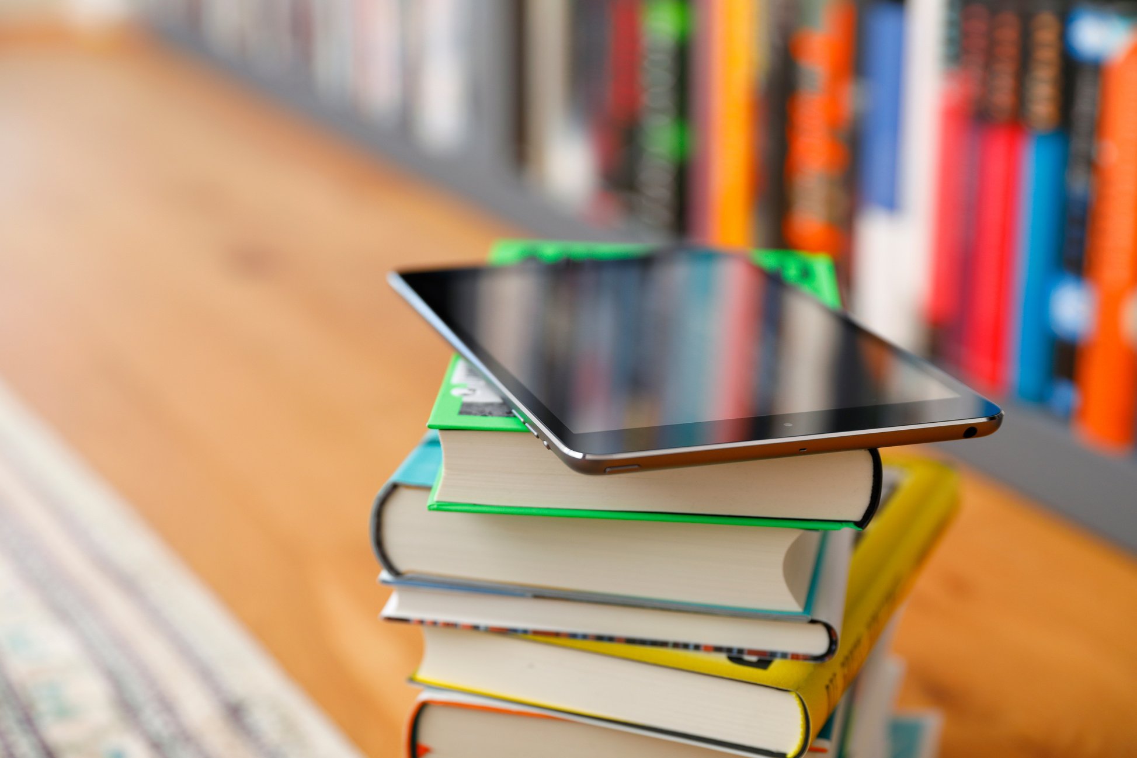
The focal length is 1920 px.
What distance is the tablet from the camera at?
roughly 628 millimetres
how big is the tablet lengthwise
roughly 201 millimetres
